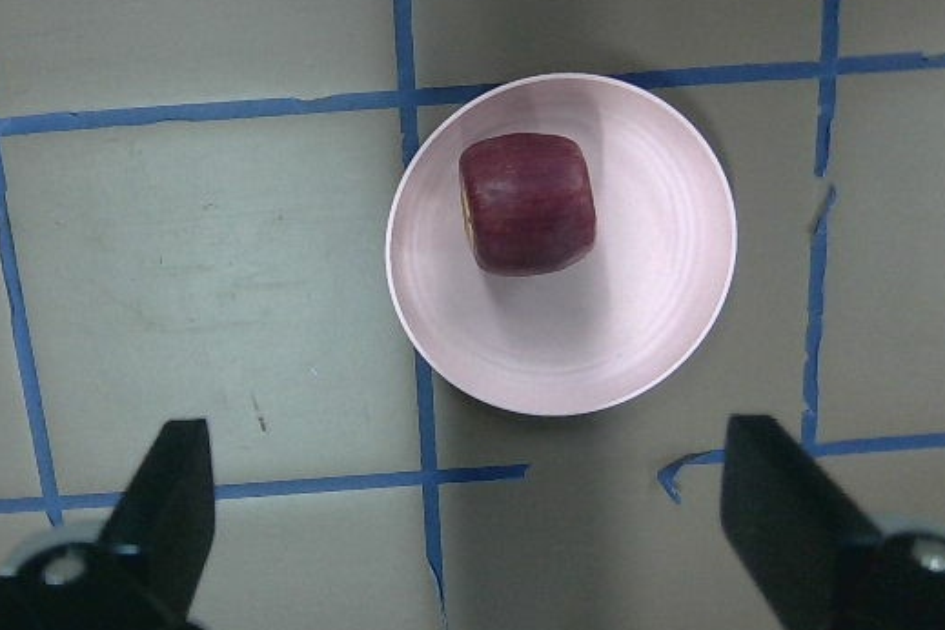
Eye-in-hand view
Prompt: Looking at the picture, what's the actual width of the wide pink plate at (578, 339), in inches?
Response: 7.7 in.

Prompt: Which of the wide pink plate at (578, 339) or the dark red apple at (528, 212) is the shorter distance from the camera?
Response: The dark red apple.

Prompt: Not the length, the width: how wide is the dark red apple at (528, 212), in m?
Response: 0.063 m.

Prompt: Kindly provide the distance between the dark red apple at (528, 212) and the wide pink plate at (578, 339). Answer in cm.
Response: 12.8 cm.

